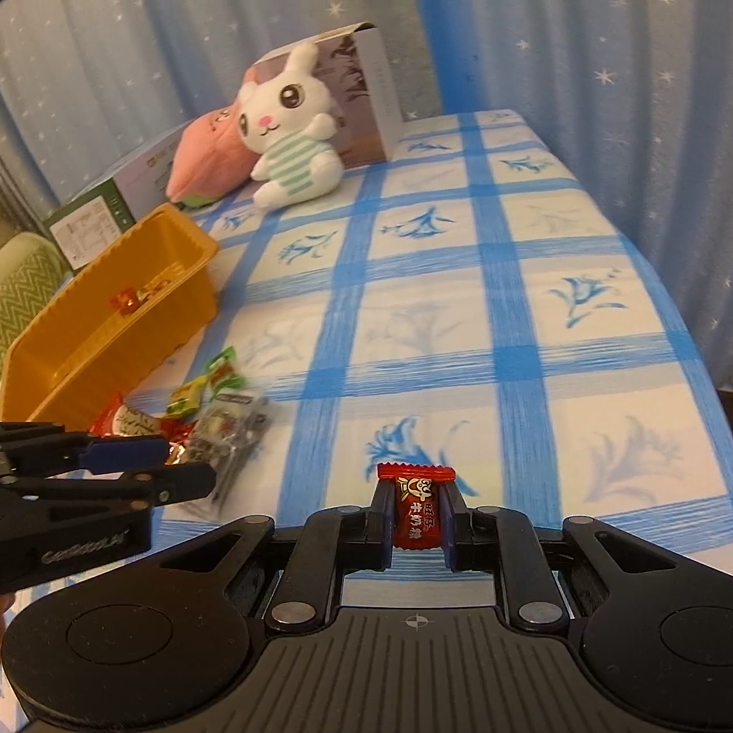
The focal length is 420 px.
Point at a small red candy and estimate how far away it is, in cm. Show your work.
Location: (416, 511)
Edge pixels: (411, 550), (417, 465)
Apparent span = √((417 − 411)² + (550 − 465)²) = 85 px
Physical span ≈ 2.8 cm
Distance = focal length × physical span ÷ apparent span = 420 × 2.8 ÷ 85 = 13.8 cm
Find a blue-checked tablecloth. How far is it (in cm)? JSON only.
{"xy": [559, 361], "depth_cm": 24.1}
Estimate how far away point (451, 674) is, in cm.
4.5
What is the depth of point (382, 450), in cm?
23.0
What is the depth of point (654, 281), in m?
0.266
